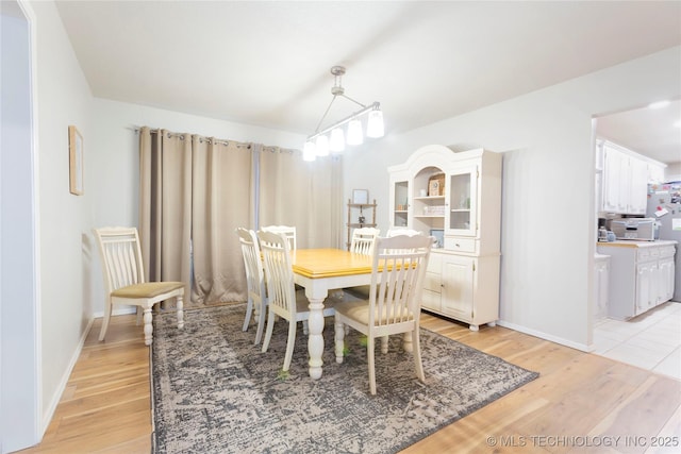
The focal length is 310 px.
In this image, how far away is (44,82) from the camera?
1609mm

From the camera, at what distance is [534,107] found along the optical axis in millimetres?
2850

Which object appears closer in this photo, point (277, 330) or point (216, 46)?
point (216, 46)

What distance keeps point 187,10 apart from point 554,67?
2589 mm

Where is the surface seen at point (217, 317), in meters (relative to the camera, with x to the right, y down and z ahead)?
(-1.27, 0.93, 3.22)

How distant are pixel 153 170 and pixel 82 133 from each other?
2.75 ft

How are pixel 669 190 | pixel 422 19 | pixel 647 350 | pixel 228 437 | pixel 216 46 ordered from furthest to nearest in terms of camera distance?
pixel 669 190 > pixel 647 350 > pixel 216 46 > pixel 422 19 > pixel 228 437

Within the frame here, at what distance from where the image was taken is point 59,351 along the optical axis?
1.84 metres

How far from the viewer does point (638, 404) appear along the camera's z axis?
5.94ft

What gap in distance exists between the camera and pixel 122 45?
2.21m

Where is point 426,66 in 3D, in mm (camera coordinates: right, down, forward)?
(656, -1230, 2395)

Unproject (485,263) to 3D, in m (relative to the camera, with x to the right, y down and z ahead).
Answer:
(1.39, 0.35, 3.00)

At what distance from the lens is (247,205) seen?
398 centimetres

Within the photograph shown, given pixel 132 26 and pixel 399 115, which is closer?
pixel 132 26

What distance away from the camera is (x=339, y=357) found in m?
2.21

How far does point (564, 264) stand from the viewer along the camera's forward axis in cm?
268

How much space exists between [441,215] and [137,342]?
314 cm

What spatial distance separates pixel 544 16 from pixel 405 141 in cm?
241

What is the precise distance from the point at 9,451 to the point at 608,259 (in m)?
4.93

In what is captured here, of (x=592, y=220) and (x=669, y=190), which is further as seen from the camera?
(x=669, y=190)

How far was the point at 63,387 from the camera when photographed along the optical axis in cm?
188

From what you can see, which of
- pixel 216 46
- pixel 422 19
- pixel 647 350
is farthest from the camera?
pixel 647 350

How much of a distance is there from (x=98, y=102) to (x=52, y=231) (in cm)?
217
